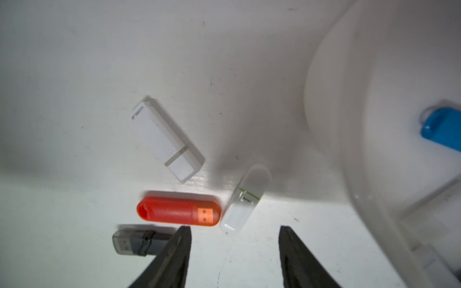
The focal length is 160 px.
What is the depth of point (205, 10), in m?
0.085
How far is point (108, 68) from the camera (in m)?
0.097
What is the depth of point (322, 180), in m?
0.108
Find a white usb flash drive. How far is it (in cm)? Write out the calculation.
Pixel: (151, 127)
Endpoints: (152, 151), (174, 132)
Size in pixels = √((174 − 152)² + (151 − 132)²) = 29 px
Actual size ≈ 2.0 cm
Depth = focal length × actual size ÷ size in pixels = 160 × 2.0 ÷ 29 = 11.0 cm
